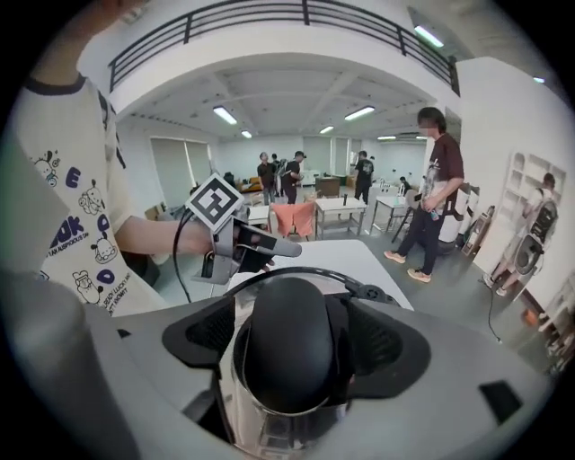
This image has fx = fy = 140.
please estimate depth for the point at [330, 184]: Approximately 4.83 m.
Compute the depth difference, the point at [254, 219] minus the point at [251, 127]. Approximately -2.47 m.
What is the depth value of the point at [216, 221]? Approximately 0.19 m.
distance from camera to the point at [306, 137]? Approximately 5.90 m.
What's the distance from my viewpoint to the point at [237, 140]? Approximately 5.70 m.
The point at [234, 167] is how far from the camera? Approximately 6.36 m.
